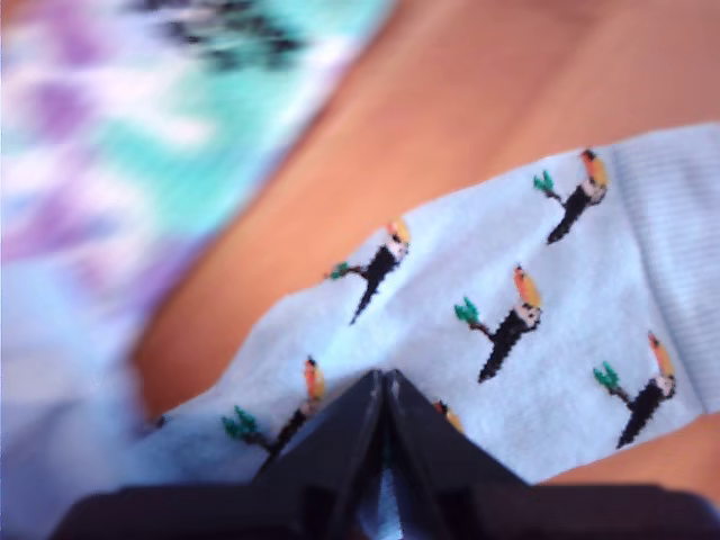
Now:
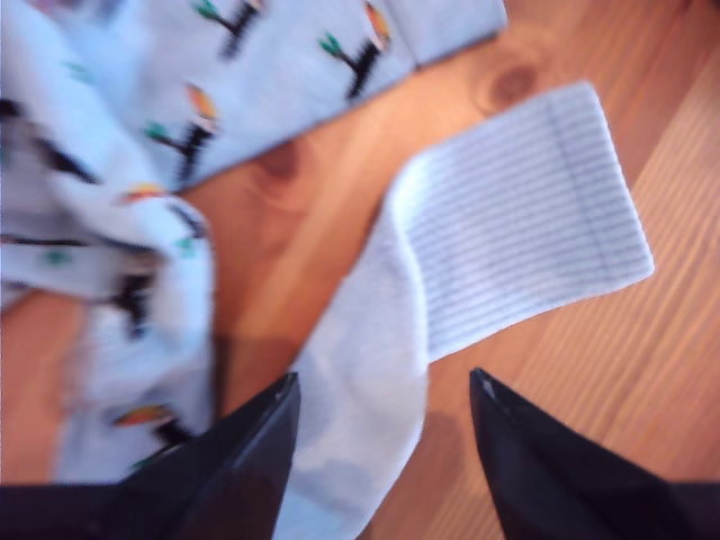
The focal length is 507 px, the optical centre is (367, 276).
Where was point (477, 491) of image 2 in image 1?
out of view
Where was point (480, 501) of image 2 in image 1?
out of view
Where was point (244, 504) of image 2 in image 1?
on the gripper
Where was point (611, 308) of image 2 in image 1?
out of view
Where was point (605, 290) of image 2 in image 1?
out of view
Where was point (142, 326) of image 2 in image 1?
out of view
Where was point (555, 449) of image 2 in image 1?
on the gripper
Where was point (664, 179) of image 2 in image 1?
out of view
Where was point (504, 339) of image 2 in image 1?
out of view
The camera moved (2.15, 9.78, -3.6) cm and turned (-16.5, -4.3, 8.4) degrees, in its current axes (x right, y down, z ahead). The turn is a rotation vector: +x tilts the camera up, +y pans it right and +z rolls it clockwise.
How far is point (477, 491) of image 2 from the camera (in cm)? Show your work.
Same point in image 1: out of view, so can't triangulate
Depth ≈ 18.1 cm
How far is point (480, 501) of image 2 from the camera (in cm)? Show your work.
Same point in image 1: out of view, so can't triangulate
Depth ≈ 18.1 cm
